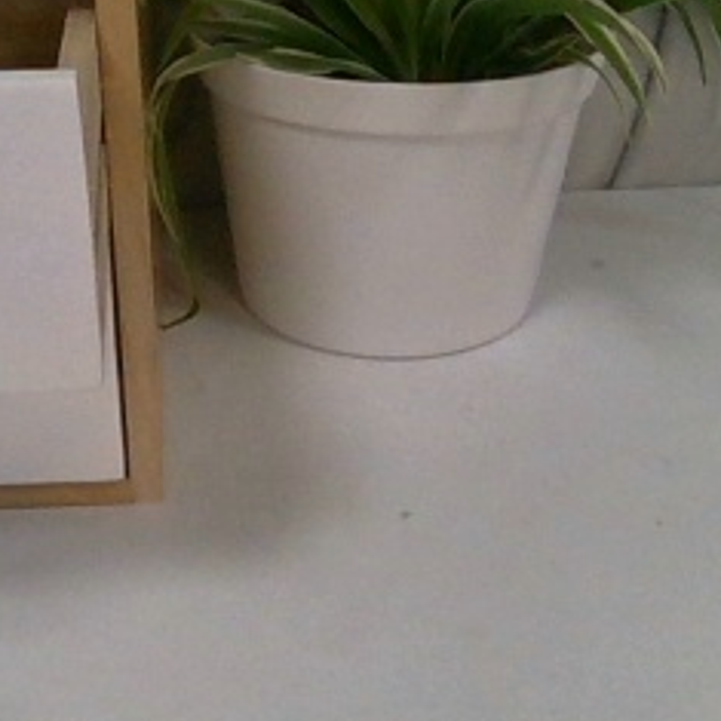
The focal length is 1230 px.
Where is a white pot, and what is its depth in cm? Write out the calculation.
Position in the image: (391, 197)
Endpoints: (227, 207), (552, 210)
Size in the image = √((552 − 227)² + (210 − 207)²) = 325 px
Real size ≈ 13.9 cm
Depth = focal length × real size / size in the image = 1230 × 13.9 / 325 = 52.6 cm
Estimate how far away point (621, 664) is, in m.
0.38
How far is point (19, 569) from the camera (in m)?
0.42
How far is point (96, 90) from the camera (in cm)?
34.1
